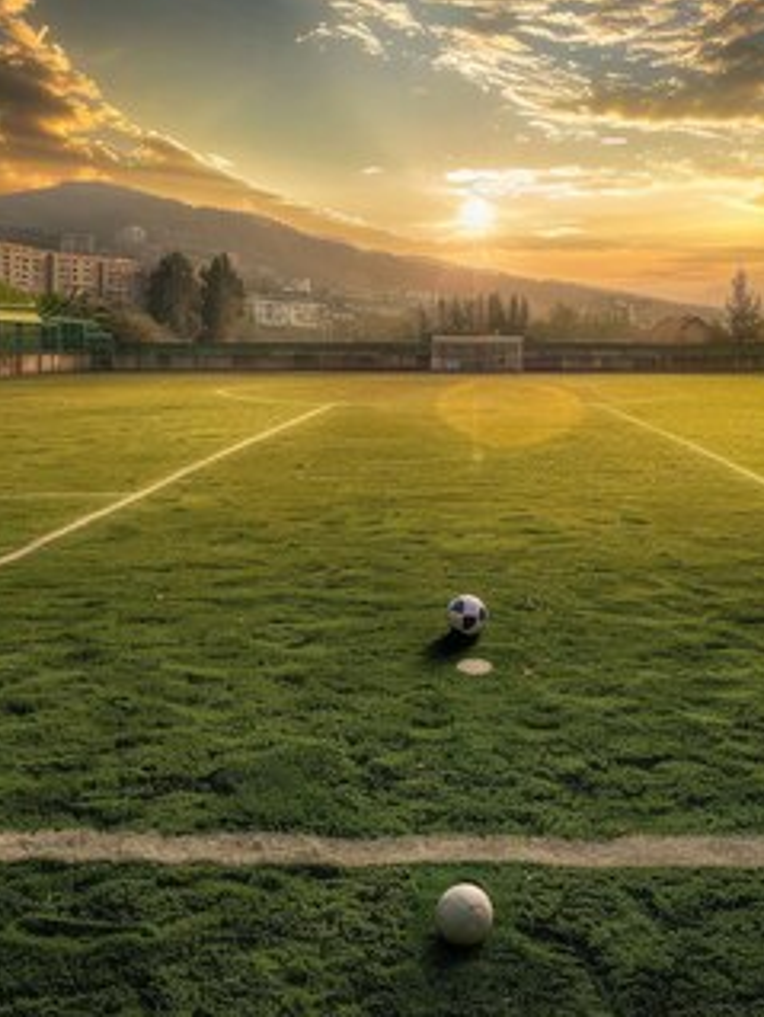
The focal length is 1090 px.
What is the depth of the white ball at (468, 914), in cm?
269.3
